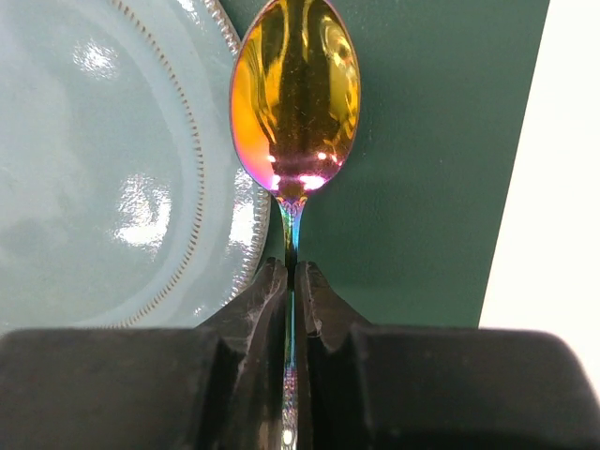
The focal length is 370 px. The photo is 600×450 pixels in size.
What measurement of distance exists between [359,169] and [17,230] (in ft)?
0.509

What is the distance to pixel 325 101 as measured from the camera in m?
0.121

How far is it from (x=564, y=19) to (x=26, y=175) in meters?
0.229

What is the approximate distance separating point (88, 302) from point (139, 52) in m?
0.115

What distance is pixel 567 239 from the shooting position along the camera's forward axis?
175 mm

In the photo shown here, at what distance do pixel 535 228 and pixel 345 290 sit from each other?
0.095 metres

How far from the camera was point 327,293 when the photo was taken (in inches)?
4.06

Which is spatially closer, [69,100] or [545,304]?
[69,100]

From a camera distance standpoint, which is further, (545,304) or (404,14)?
(545,304)

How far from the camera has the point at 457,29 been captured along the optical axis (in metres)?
0.144

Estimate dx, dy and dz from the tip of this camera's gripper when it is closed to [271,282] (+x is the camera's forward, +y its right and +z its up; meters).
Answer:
(-0.037, -0.006, 0.000)

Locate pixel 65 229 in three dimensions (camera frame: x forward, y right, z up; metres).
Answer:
(0.163, -0.104, -0.003)

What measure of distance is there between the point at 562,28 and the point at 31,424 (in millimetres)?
195

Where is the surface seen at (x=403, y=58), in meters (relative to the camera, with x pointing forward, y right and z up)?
(0.147, 0.043, 0.066)

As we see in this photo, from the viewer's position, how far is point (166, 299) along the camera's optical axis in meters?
0.169

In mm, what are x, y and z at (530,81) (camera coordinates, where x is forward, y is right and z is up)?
(151, 96, 58)

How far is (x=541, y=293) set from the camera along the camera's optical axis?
0.184 meters

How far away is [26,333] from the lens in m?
0.034

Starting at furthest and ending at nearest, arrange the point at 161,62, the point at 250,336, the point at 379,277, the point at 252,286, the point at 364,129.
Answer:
1. the point at 379,277
2. the point at 364,129
3. the point at 161,62
4. the point at 252,286
5. the point at 250,336

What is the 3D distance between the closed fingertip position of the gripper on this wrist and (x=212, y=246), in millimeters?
36

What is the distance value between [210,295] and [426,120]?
0.121 metres

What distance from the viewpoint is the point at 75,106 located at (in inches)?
5.70

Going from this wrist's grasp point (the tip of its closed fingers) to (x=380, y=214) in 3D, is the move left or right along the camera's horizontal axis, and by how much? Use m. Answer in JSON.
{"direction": "right", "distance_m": 0.040}

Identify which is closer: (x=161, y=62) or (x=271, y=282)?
(x=271, y=282)

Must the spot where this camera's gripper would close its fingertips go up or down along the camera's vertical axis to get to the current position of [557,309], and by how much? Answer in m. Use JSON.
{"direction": "down", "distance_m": 0.026}

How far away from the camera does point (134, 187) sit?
15.6 centimetres

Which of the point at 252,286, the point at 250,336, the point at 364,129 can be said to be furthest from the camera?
the point at 364,129
